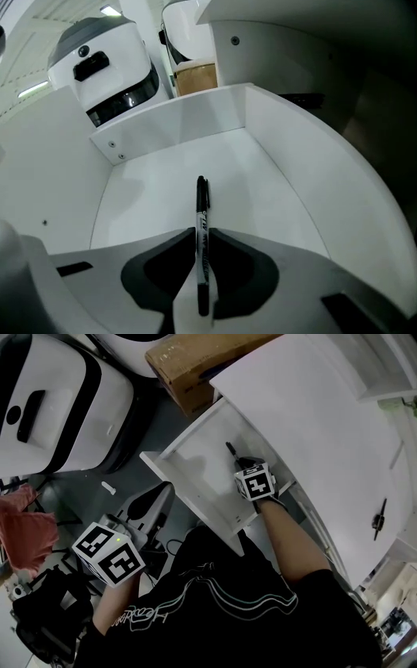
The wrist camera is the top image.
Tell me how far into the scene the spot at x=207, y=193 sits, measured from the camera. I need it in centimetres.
14.0
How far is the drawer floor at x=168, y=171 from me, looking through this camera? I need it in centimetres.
18.2
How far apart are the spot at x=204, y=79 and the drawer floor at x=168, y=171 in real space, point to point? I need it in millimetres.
250
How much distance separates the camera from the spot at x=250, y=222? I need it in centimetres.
11.6
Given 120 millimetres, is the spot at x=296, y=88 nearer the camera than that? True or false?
False
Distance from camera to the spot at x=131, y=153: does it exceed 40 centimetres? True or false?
False
